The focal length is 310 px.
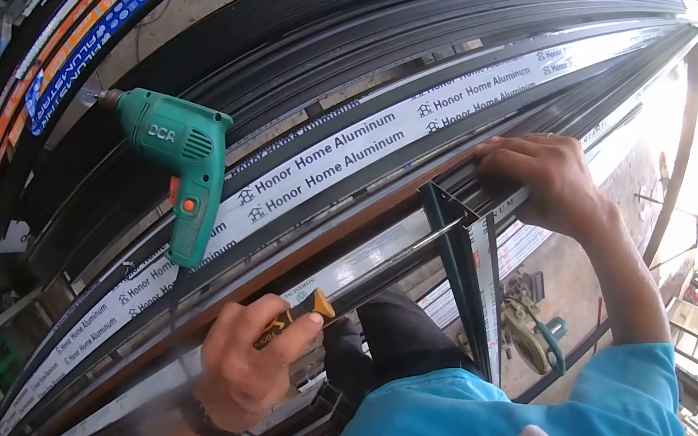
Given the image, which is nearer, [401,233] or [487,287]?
[487,287]

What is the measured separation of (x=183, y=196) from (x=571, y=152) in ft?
1.264

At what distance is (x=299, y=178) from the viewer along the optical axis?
353mm

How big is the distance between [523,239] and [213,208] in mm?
1451

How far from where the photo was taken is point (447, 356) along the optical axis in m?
0.522

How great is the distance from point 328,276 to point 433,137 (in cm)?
21.5

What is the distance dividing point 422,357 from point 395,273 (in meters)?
0.284

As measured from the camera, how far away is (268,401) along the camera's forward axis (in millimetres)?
235

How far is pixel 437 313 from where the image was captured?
127.2 centimetres

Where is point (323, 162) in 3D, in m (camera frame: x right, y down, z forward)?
(-0.030, -0.065, 0.353)

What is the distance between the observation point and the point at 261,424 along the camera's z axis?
534 millimetres

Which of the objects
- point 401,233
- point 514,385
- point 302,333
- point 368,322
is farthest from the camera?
point 514,385

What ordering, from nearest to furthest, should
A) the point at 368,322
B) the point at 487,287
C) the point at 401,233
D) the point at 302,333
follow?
the point at 302,333 < the point at 487,287 < the point at 401,233 < the point at 368,322

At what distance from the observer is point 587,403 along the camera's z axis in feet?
0.574

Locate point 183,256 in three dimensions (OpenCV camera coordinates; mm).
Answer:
(-182, 38, 302)

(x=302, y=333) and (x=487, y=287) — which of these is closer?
(x=302, y=333)

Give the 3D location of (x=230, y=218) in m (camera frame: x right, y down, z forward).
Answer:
(-0.140, -0.001, 0.347)

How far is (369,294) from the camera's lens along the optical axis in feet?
1.252

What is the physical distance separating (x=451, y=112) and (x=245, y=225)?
28.9 centimetres

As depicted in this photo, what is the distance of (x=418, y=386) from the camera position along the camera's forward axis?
0.475m

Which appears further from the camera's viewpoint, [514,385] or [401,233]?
[514,385]

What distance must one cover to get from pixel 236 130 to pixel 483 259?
32.3cm

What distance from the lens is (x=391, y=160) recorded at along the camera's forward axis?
0.367 m
